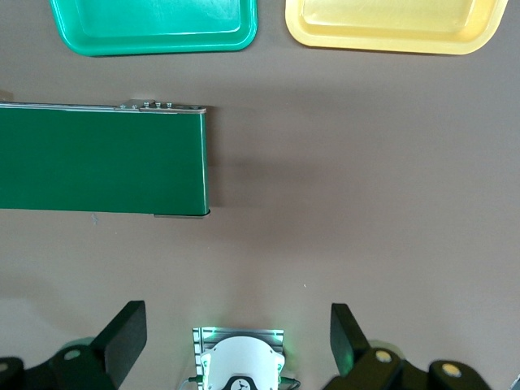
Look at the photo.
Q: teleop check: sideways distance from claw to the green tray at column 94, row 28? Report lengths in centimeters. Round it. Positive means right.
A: -21
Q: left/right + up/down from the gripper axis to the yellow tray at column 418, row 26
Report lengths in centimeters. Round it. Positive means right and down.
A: 22, -25
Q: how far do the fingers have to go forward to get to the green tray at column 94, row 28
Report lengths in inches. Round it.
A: 11
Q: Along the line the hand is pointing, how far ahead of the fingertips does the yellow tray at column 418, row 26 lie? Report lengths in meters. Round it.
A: 0.27
